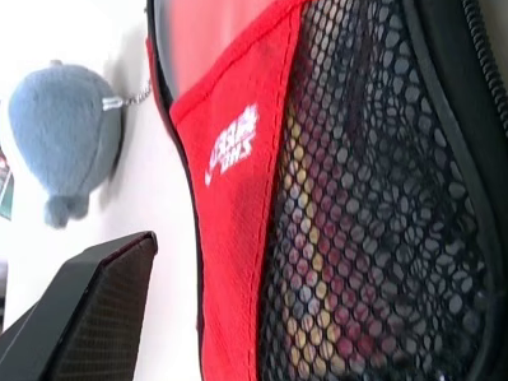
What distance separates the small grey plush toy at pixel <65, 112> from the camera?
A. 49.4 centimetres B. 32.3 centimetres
B.
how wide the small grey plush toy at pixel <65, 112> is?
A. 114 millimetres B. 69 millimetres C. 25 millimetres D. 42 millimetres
B.
